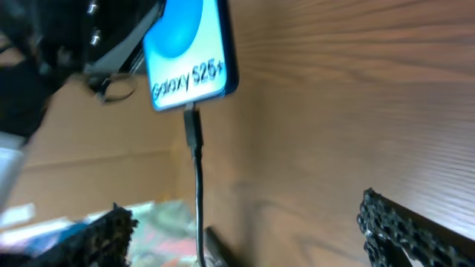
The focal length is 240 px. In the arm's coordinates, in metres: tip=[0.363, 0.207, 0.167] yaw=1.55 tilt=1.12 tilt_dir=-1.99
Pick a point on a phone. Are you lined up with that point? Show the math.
Phone: pixel (188, 41)
Going straight down, the gripper lands at: (448, 173)
Error right in the image ≈ -0.049 m
Error up in the image ≈ 0.082 m
Image right, in the arm's axes = (cos(yaw), sin(yaw)) = (cos(1.55), sin(1.55)) = (0.021, 1.000)
Image up, in the arm's axes = (-sin(yaw), cos(yaw)) = (-1.000, 0.021)
Move = error right · image right + error up · image up = -0.049 · (0.021, 1.000) + 0.082 · (-1.000, 0.021) = (-0.083, -0.047) m
New position = tip + move = (0.363, 0.207) + (-0.083, -0.047) = (0.280, 0.160) m
Length of the move = √((-0.083)² + (-0.047)²) = 0.095 m
Lined up (within 0.02 m)? 0.095 ≥ 0.02, so no
